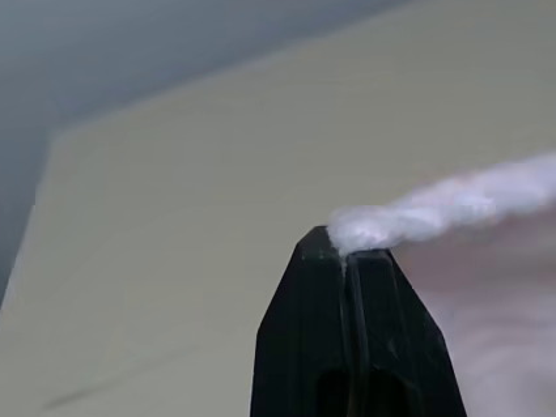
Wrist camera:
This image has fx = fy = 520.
(1) Ranking the spot at pixel column 366, row 333 and the spot at pixel column 17, row 56 by distance from the camera, which comes out farther?
Solution: The farther one is the spot at pixel column 17, row 56.
(2) Tell me how far into the scene the spot at pixel column 391, row 175 sits, measured from the camera.
Solution: The spot at pixel column 391, row 175 sits about 0.542 m away.
(3) depth from camera for the spot at pixel column 148, row 307
Solution: Approximately 0.492 m.
(4) Compute the norm of the vector from the spot at pixel column 431, row 152 to the spot at pixel column 366, row 333.
Solution: Just about 0.504 m.
(5) Guess how far the spot at pixel column 312, row 11 is from the lens.
Solution: About 1.214 m.
(6) Checking: how far is the spot at pixel column 444, row 139 from my camera right now?
Solution: Somewhere near 0.568 m.
(7) Measure the spot at pixel column 444, row 139 to the spot at pixel column 391, row 175, straight line.
Solution: Looks like 0.082 m.
(8) Along the viewing direction, how far away is the spot at pixel column 431, row 152?
Solution: Looks like 0.555 m.
